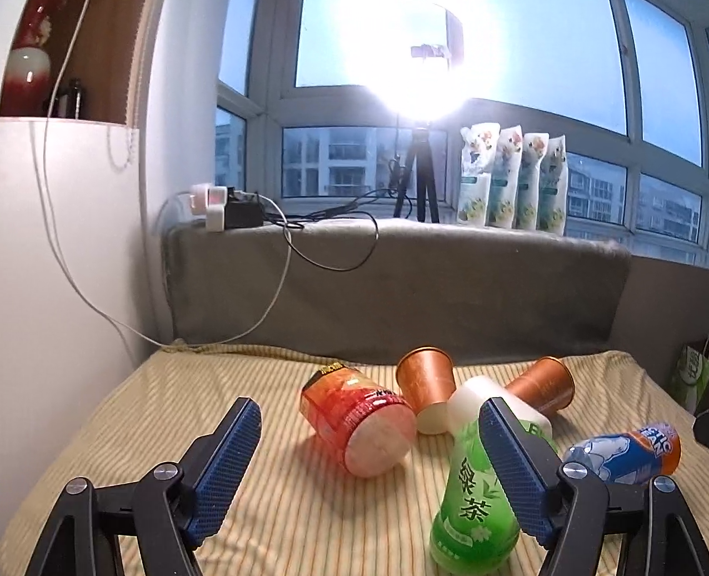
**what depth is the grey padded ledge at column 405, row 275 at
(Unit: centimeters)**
It's about 50.8 cm away.

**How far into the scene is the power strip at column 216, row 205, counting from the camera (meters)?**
0.505 m from the camera.

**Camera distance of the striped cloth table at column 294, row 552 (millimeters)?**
The striped cloth table at column 294, row 552 sits about 199 mm away.

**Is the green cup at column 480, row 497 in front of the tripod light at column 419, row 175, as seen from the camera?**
yes

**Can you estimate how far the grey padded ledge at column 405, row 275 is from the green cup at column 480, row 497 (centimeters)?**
It's about 38.0 cm.

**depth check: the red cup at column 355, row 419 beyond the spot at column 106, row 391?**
no

